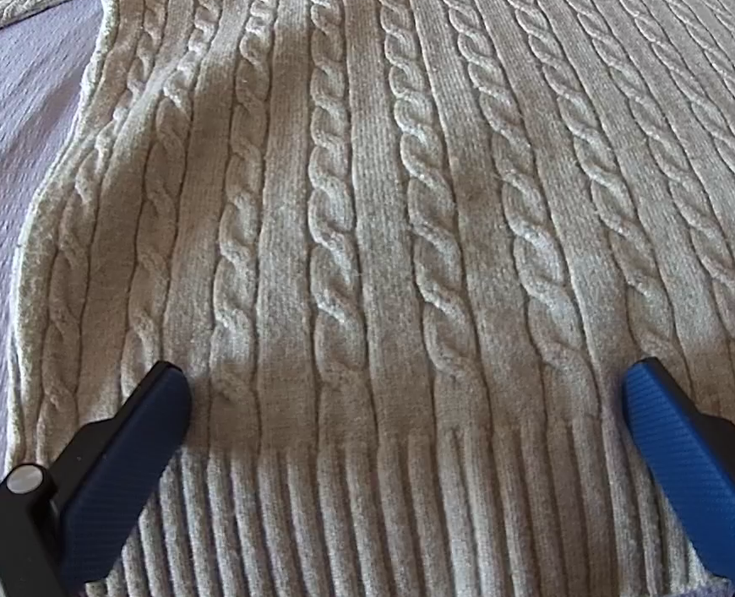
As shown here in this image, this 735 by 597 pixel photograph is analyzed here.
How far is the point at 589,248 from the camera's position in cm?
12.3

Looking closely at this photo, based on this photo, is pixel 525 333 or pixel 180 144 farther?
pixel 180 144

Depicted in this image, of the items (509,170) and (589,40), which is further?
(589,40)

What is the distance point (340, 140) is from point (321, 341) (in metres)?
0.061

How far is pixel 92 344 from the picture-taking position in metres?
0.120

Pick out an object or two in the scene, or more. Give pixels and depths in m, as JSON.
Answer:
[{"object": "sweater", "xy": [429, 182], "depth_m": 0.134}]

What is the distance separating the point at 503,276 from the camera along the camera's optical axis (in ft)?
0.401

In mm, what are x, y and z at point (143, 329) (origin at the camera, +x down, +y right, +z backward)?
(9, -56, -122)

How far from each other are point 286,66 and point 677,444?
0.509 feet

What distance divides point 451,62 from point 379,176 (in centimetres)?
5.8

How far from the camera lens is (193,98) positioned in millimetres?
147

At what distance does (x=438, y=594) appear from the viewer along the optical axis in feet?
0.301

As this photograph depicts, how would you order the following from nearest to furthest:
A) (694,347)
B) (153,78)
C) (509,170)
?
(694,347) < (509,170) < (153,78)

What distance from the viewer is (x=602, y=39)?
165 millimetres

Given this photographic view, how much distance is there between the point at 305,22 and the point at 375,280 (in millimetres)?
106

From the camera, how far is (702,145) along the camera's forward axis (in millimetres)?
137

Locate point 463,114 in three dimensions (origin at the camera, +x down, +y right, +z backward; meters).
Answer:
(-0.054, 0.028, -0.146)

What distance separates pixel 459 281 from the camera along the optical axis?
0.122 meters
